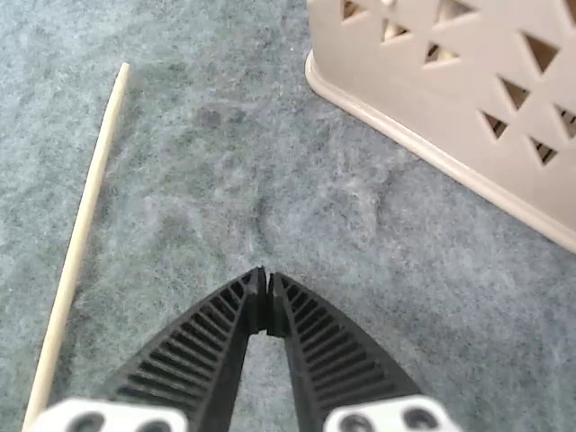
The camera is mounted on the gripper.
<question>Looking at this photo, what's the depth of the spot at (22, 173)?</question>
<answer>19.2 centimetres</answer>
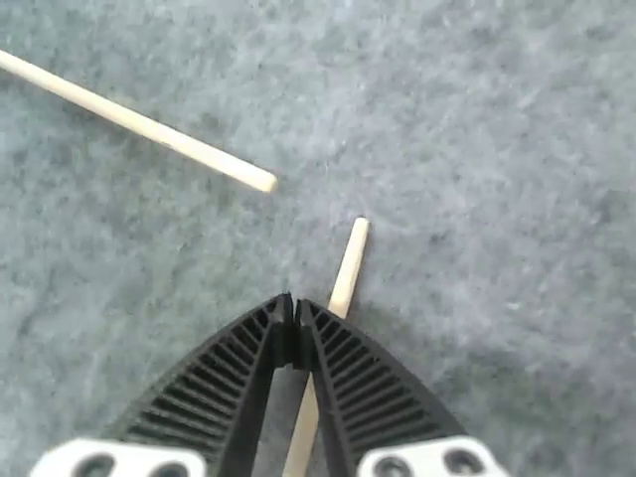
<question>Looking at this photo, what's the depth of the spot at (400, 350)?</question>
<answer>13.2 centimetres</answer>
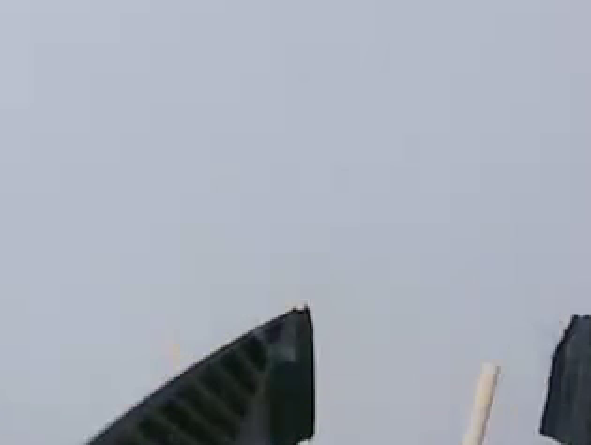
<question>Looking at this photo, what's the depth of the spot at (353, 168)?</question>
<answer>42.4 centimetres</answer>
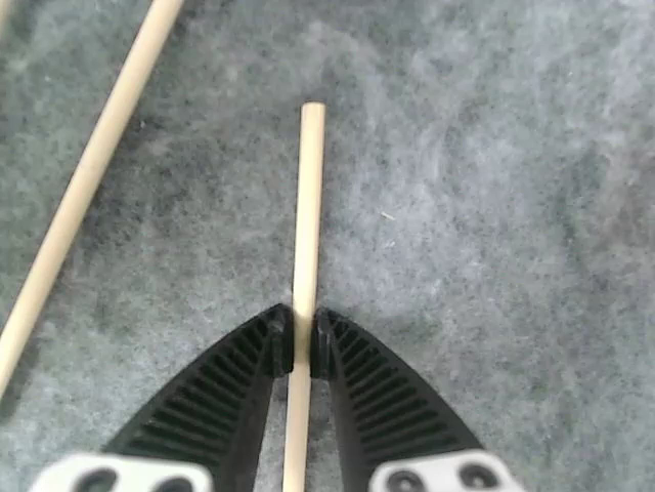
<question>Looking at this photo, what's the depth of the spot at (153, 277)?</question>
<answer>13.8 centimetres</answer>
